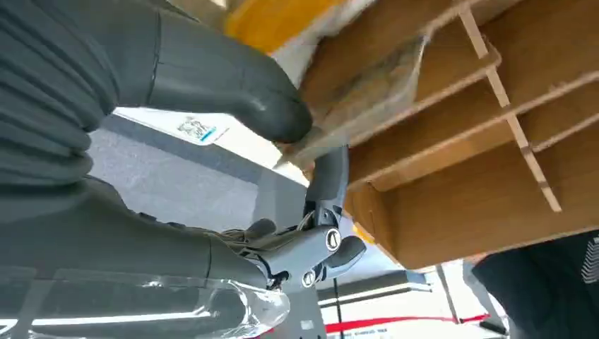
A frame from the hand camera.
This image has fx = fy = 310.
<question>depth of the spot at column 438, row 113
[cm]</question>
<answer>About 15.1 cm.</answer>
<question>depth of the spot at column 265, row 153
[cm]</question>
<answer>About 31.6 cm.</answer>
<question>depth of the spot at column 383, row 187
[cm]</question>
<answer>About 23.2 cm.</answer>
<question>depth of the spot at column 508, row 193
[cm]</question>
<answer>About 18.1 cm.</answer>
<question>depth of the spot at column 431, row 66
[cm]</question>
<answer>About 13.2 cm.</answer>
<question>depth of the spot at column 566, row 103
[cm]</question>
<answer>About 13.3 cm.</answer>
